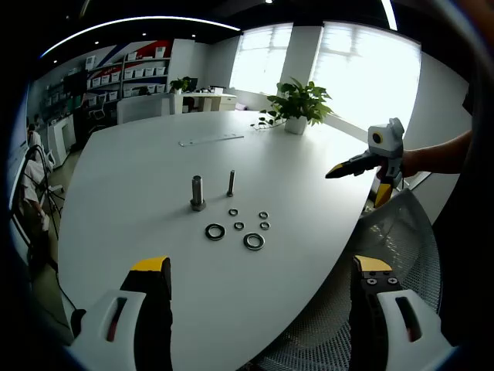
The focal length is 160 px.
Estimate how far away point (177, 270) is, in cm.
19.8
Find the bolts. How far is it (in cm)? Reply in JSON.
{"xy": [197, 193], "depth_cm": 28.4}
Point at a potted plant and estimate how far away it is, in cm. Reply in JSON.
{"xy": [297, 104], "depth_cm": 87.2}
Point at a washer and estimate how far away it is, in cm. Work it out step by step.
Position in the image: (255, 241)
Edges: (243, 241), (264, 241)
Apparent size = 264 − 243 = 21 px
True size ≈ 3.7 cm
Depth = focal length × true size ÷ apparent size = 160 × 3.7 ÷ 21 = 28.2 cm
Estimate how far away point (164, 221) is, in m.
0.265
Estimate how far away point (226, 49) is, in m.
3.372
